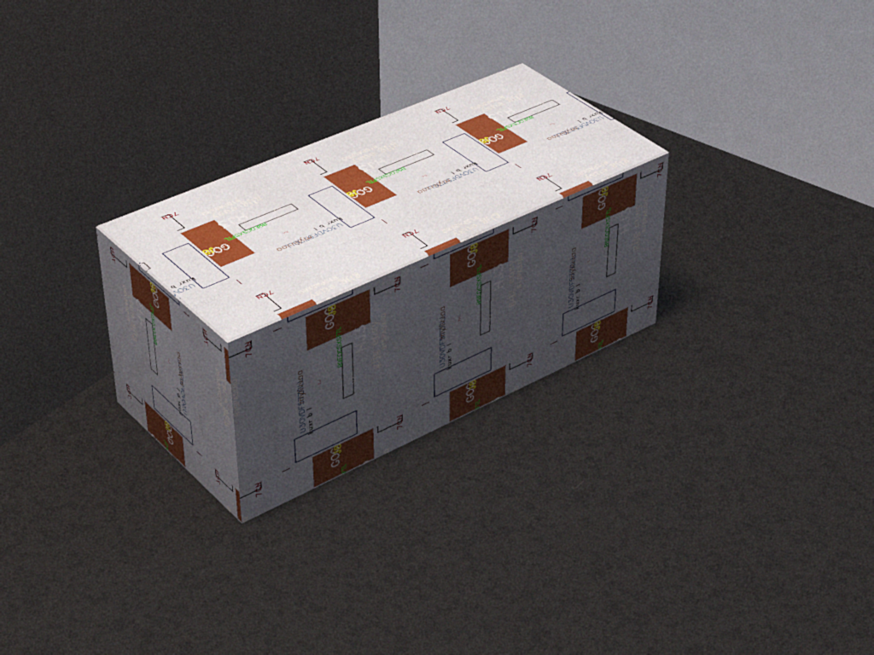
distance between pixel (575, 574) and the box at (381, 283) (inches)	6
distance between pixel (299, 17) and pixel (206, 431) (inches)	15
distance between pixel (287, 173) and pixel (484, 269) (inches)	4
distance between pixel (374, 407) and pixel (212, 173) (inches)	13
